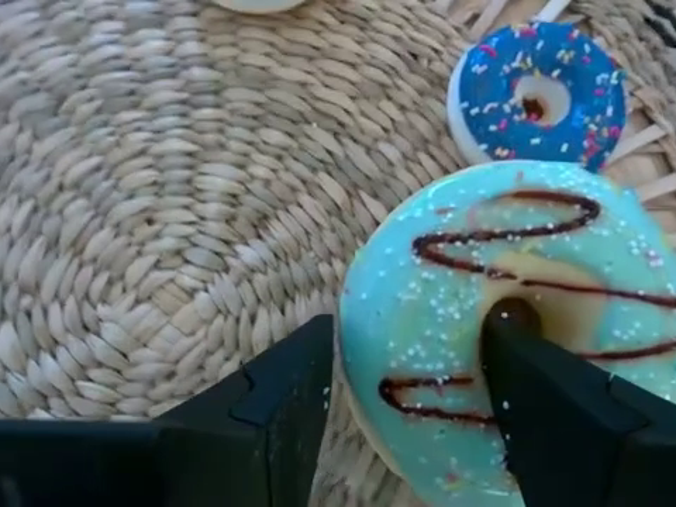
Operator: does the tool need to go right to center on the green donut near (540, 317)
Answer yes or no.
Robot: Yes
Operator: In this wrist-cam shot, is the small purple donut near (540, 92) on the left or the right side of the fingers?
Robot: For the small purple donut near (540, 92), it's right.
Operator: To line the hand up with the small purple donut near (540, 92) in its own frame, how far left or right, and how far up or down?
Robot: Move the gripper 1.6 in right and 2.2 in up.
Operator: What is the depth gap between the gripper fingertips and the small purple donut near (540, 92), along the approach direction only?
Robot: It's 1.5 in.
